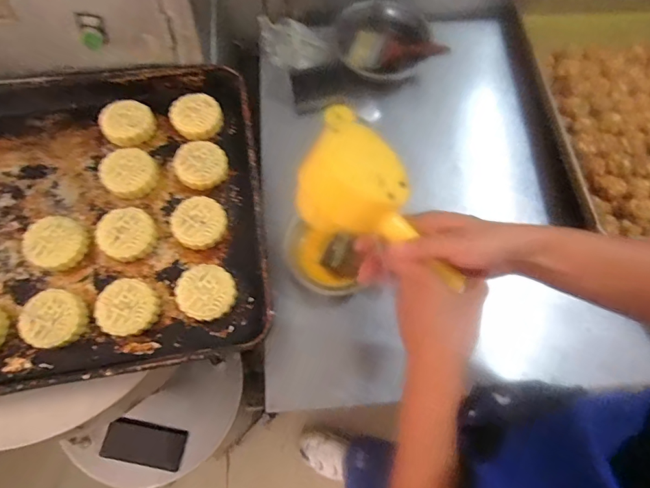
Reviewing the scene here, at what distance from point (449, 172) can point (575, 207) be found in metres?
0.233

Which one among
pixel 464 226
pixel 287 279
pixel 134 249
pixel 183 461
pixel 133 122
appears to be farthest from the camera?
pixel 183 461

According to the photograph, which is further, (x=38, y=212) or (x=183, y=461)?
(x=183, y=461)

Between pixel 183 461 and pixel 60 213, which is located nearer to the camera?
pixel 60 213

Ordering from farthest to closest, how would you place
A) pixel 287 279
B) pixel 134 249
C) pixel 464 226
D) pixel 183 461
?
pixel 183 461, pixel 287 279, pixel 134 249, pixel 464 226

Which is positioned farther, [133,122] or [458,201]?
[458,201]

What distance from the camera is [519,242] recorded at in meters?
0.410

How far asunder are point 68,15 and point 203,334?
0.439 metres

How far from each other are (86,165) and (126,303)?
216 mm

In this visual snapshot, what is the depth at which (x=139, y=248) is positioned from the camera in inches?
20.12

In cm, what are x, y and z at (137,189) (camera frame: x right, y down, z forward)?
(-24.6, -7.1, 53.8)

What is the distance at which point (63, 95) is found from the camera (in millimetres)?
578

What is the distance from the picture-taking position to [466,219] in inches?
16.62

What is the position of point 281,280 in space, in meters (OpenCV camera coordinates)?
(-0.078, 0.066, 0.737)

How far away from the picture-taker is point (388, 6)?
84.5 centimetres

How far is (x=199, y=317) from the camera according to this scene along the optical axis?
1.604 ft

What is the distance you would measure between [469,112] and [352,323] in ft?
1.480

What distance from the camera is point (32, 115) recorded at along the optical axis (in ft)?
1.919

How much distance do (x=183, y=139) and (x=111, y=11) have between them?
176mm

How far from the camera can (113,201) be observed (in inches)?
21.48

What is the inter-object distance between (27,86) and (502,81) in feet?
2.487

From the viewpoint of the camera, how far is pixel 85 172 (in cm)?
56.1

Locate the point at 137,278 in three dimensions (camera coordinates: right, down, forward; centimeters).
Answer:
(-23.6, 4.4, 51.6)
